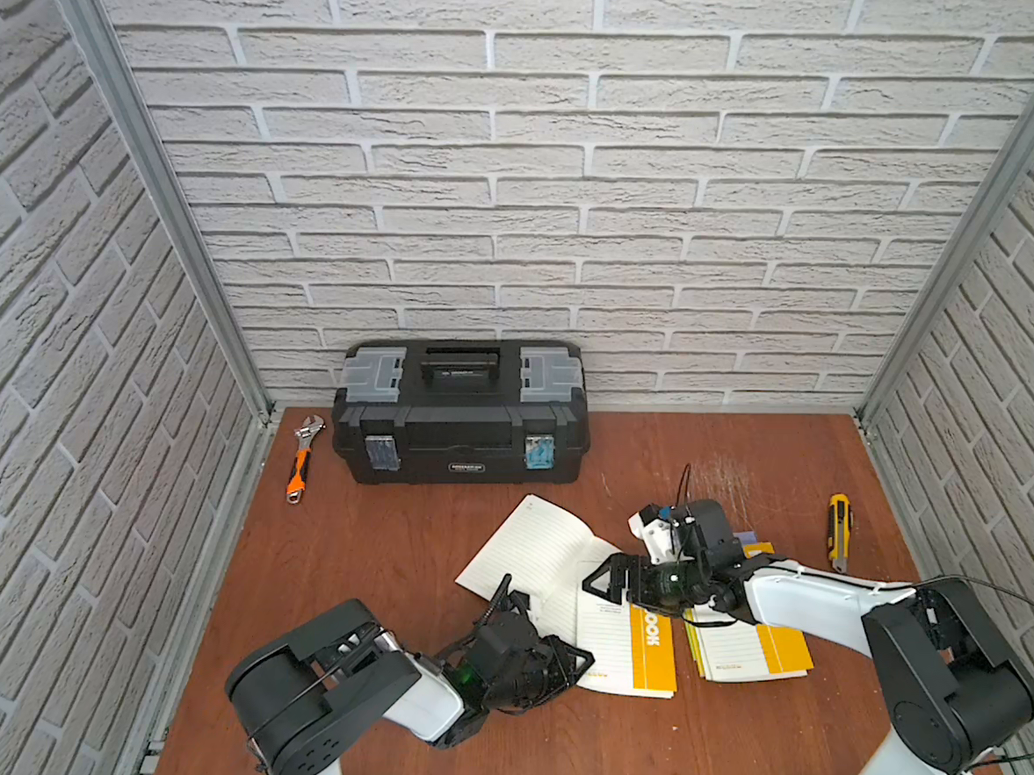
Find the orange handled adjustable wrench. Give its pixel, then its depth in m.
(298, 476), 1.109 m
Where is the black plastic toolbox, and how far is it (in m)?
(406, 411), 0.980 m
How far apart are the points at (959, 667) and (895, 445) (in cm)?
79.5
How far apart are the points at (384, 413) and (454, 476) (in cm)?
16.4
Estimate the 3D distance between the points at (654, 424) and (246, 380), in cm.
76.6
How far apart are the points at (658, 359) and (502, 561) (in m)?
0.484
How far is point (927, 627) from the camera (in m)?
0.536
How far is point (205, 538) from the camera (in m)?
1.079
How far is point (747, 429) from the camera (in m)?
1.211
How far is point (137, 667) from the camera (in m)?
0.894
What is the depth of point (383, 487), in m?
1.107
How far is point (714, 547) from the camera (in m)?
0.760
